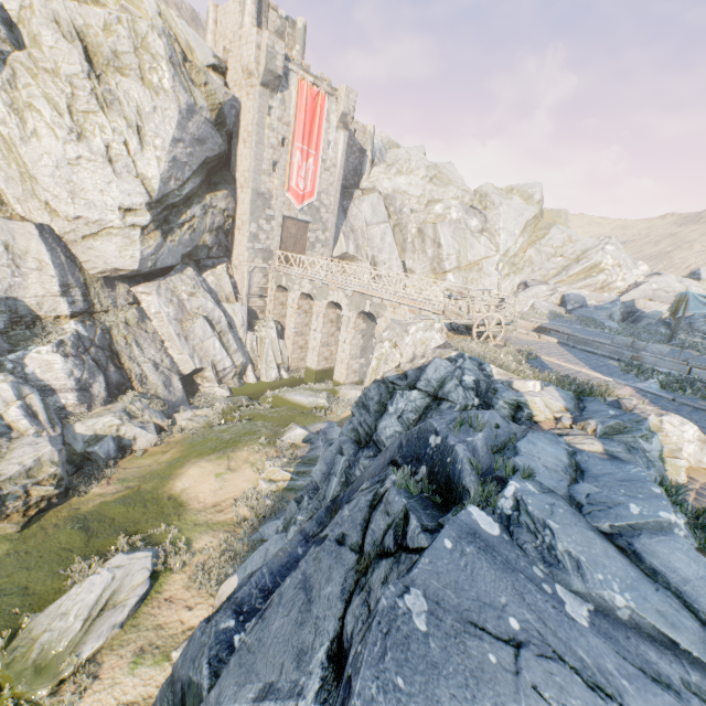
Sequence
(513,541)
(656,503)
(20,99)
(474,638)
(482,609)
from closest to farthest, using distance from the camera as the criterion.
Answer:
(474,638)
(482,609)
(513,541)
(656,503)
(20,99)

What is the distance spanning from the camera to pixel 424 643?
7.24 feet

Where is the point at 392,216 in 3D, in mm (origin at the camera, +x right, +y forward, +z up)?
(4198, 37844, 14605)

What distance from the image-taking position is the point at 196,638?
5.31 meters

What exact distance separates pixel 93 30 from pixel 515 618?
29.8m

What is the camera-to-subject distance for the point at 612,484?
4234 millimetres

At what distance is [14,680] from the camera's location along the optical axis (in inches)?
313

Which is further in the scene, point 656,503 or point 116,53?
point 116,53

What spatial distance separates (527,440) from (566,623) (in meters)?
2.88

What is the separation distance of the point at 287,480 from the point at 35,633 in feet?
26.3

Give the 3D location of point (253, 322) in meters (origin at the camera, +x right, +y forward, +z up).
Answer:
(-8.15, 28.83, 2.48)

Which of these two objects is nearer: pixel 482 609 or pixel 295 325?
pixel 482 609

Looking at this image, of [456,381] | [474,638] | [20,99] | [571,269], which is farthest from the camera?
[571,269]

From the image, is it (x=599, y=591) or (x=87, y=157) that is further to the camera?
(x=87, y=157)

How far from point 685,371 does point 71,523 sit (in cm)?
2491

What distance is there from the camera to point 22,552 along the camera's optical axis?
11398 millimetres

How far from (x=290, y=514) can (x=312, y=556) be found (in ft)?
19.4

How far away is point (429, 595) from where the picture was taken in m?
2.57

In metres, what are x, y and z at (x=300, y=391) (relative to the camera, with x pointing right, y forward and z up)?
(-3.37, 22.69, -2.45)

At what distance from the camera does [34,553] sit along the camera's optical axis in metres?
11.3

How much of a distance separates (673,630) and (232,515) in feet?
43.1

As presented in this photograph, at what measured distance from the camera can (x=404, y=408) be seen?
8.51m

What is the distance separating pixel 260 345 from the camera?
27.9 m
